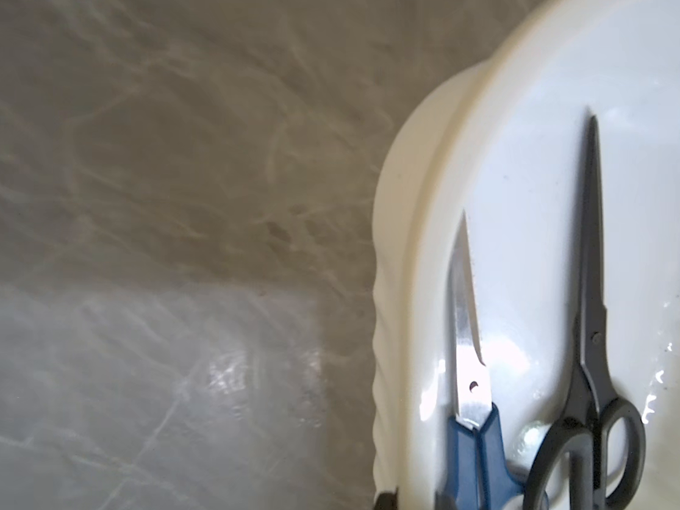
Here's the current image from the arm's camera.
> Find out if pixel (x=572, y=116) is farther than 7 cm from the camera
Write 1 for yes and 0 for no.
1
> Find out if pixel (x=376, y=45) is farther than 4.6 cm from the camera
Write 1 for yes and 0 for no.
1
> Find out if pixel (x=226, y=32) is farther than 24 cm from the camera
Write 1 for yes and 0 for no.
0
